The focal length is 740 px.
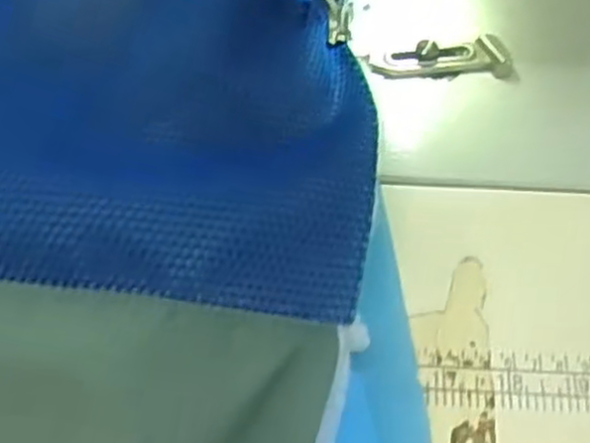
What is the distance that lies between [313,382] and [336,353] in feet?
0.046

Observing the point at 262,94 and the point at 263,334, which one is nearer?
the point at 263,334

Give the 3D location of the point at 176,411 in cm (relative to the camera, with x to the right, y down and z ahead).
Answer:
(-4.1, 6.6, 25.5)

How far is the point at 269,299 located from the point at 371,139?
3.39 inches

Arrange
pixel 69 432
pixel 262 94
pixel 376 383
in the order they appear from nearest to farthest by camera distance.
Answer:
pixel 69 432, pixel 376 383, pixel 262 94

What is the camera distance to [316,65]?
0.336 metres

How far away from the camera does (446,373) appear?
29.3 cm

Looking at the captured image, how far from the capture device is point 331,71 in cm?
33.6

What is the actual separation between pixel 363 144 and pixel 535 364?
0.372 ft

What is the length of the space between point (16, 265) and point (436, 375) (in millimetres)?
165

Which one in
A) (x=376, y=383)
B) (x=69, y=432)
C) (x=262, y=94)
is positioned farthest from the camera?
(x=262, y=94)

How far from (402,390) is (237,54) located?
0.522 feet

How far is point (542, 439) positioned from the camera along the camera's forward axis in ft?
0.919

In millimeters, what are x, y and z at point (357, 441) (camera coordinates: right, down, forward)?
(22, 79, 264)

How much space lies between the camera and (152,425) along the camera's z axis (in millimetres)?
253

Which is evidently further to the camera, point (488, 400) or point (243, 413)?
point (488, 400)

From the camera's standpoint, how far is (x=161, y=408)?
0.835 ft

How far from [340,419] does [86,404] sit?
0.088 meters

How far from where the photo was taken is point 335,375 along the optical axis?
269mm

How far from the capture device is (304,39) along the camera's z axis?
13.63 inches

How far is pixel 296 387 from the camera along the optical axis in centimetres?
26.6

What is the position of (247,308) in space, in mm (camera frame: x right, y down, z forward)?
(-17, 32, 271)

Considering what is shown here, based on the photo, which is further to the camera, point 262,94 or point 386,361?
point 262,94
